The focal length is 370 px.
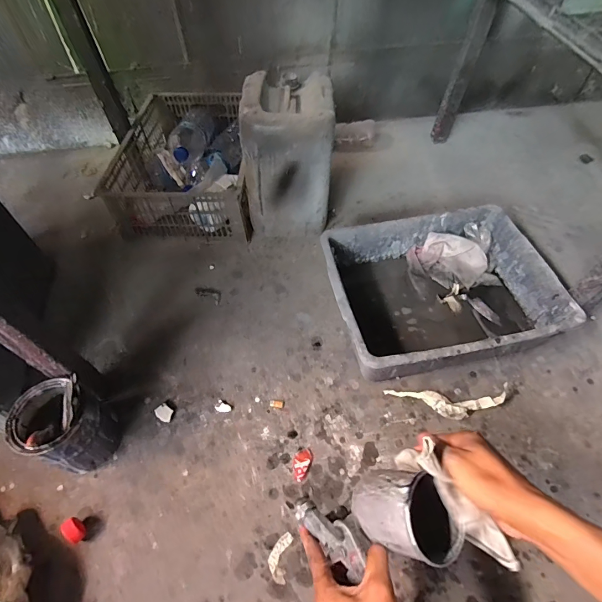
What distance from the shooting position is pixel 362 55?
1081 millimetres

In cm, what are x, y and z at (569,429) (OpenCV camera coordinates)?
(45.2, 21.6, 62.8)

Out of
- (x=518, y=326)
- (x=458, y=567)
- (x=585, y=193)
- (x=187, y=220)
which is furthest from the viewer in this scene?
(x=585, y=193)

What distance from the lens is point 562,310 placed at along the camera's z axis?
65.0 centimetres

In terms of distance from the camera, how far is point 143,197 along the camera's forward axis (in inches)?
32.22

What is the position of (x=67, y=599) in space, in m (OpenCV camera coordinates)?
(-0.317, 0.405, 0.506)

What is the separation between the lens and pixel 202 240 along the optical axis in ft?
2.98

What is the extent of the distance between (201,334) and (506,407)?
586mm

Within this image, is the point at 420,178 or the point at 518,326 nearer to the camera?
the point at 518,326

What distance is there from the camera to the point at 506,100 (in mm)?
1238

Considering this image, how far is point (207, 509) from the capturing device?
57.0cm

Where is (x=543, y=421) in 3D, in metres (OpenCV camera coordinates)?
(0.413, 0.205, 0.635)

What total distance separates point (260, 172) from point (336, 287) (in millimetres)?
285

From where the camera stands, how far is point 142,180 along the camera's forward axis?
985 millimetres

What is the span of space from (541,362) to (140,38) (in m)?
1.20

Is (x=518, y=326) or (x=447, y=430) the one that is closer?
(x=447, y=430)

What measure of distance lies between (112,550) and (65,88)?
3.654 ft

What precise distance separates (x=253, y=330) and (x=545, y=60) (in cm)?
118.0

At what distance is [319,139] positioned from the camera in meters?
0.70

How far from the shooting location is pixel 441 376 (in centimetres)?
69.4

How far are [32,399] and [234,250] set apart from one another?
0.49 metres

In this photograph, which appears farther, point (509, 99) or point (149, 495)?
point (509, 99)

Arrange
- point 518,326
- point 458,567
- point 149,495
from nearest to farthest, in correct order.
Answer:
point 458,567 < point 149,495 < point 518,326
